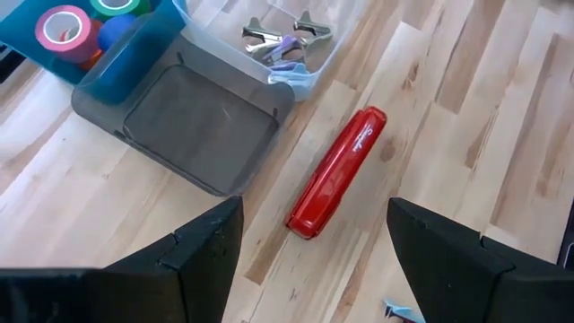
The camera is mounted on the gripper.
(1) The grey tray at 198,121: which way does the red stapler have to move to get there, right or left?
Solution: Left
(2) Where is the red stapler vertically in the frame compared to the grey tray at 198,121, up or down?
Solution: Down
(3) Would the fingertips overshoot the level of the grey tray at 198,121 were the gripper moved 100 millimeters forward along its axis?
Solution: No
